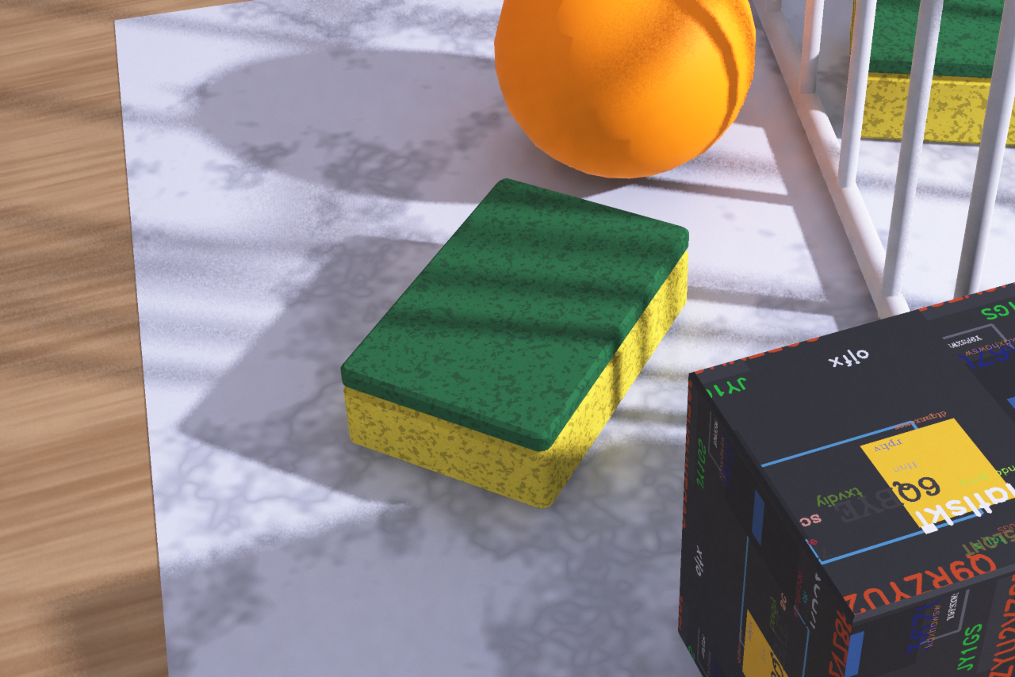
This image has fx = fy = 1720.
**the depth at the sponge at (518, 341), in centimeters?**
42.0

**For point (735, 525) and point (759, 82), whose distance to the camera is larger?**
point (759, 82)

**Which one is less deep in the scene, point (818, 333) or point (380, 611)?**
point (380, 611)

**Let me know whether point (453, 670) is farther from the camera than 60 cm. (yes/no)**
No.

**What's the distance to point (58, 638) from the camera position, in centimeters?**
39.1

